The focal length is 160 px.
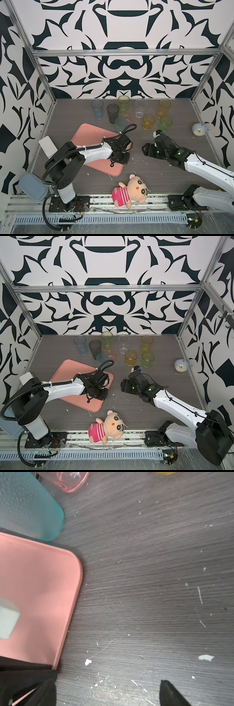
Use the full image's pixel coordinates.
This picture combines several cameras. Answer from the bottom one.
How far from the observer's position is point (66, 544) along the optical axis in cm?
23.8

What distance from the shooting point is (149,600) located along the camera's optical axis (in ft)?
0.59

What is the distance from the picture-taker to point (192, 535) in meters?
0.17

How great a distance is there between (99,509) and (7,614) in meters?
0.17

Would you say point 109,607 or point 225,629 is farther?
point 109,607

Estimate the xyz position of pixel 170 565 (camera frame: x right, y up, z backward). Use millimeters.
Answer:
(57, 23, -175)

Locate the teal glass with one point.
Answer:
(2,493)

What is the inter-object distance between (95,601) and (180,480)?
0.532 feet

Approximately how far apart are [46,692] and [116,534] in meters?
0.18

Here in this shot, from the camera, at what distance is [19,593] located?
267 mm

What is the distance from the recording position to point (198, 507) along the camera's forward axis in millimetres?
171

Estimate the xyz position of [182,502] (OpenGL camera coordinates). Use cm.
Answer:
(7.0, 8.6, -17.8)

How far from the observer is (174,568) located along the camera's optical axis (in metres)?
0.17

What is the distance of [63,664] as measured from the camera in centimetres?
21.5

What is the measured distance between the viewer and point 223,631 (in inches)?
5.87

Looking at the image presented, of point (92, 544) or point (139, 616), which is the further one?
point (92, 544)

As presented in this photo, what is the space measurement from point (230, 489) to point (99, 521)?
0.14 m

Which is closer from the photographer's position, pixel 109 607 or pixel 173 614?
pixel 173 614
